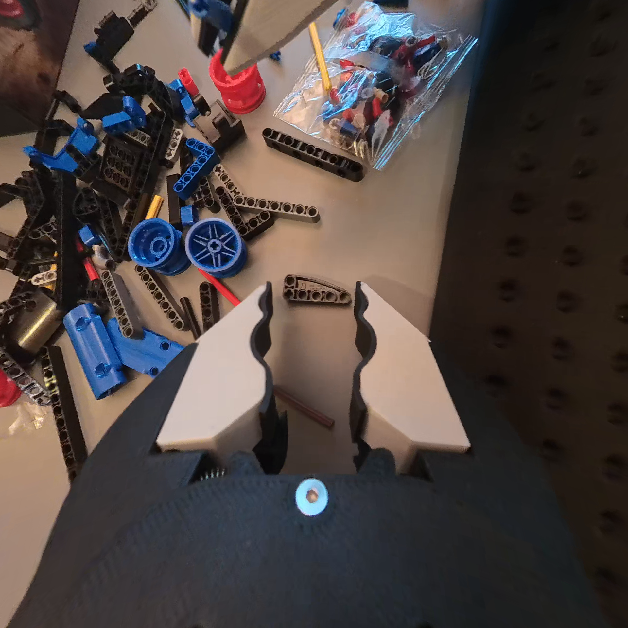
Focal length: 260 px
distance from camera to the long black beam at pixel (312, 153) = 16.7 cm
the small black curved panel at pixel (316, 294) depth estimate = 15.5 cm
camera-to-spot at (434, 42) distance = 15.8 cm
the small black curved panel at pixel (316, 294)–the red hub at pixel (237, 85) distance = 14.0 cm
distance from the long black beam at pixel (312, 153) to the spot at (482, 604) = 19.5 cm
depth of the red hub at pixel (237, 85) = 16.4 cm
viewer distance to the thin dark axle at pixel (304, 406) = 14.5 cm
larger camera distance the spot at (374, 347) or the spot at (113, 377) = the spot at (113, 377)
